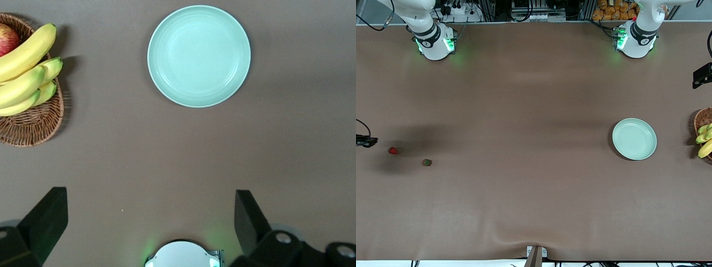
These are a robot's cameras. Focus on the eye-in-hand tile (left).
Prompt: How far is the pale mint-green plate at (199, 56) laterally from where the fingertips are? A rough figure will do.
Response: 7 cm right, approximately.

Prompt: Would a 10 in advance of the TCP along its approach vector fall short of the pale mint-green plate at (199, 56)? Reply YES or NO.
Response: YES

